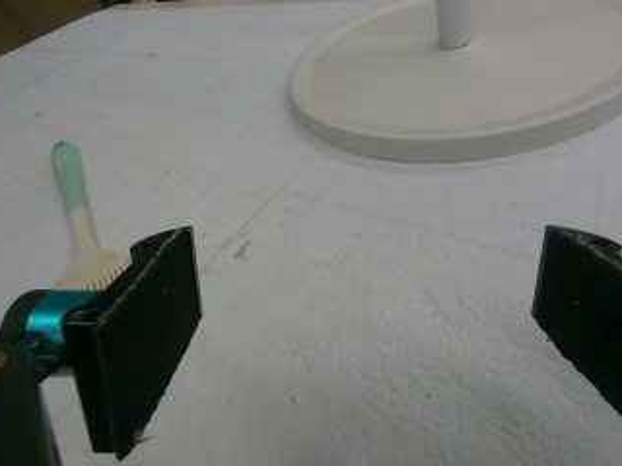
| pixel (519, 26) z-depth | 25.0 centimetres |
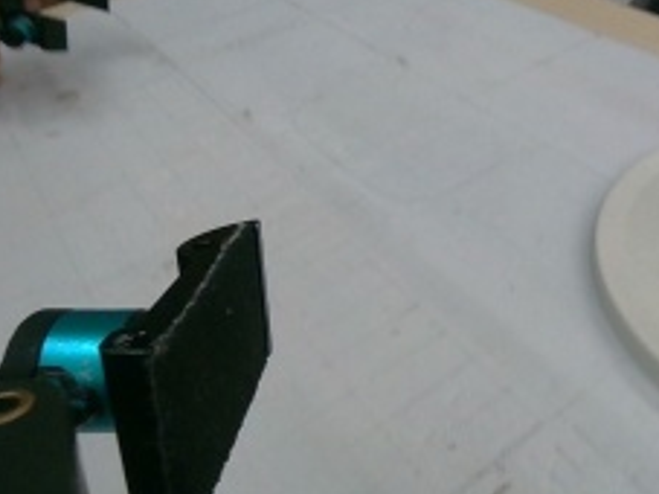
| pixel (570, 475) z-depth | 21.3 centimetres |
